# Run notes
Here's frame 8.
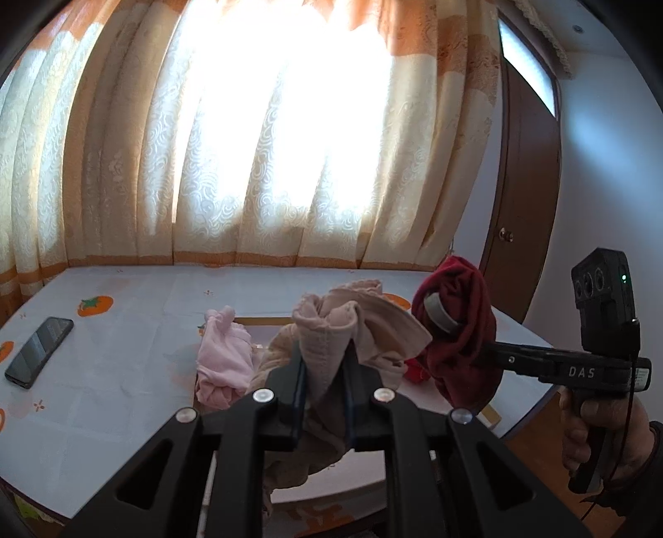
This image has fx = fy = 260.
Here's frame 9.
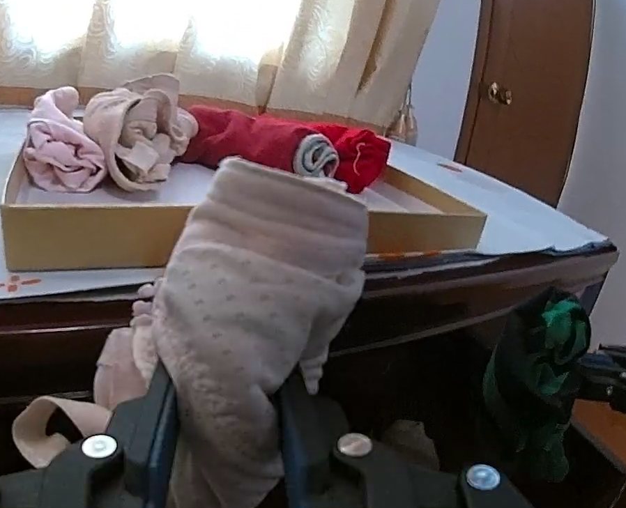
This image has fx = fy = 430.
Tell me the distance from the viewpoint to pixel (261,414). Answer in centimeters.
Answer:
Roughly 9.2 centimeters
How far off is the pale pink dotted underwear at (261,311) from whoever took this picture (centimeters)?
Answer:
Roughly 9.6 centimeters
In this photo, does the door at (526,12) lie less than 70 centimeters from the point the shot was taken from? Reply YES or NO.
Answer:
NO
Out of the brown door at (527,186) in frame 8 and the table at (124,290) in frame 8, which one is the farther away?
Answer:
The brown door
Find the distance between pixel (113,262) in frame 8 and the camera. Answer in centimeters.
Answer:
Roughly 42.8 centimeters
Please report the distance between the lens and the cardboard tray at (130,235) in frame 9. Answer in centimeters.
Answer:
Roughly 14.7 centimeters
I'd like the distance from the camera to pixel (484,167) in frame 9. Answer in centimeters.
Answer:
Roughly 108.5 centimeters
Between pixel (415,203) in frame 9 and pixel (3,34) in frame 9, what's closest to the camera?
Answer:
Pixel (415,203) in frame 9
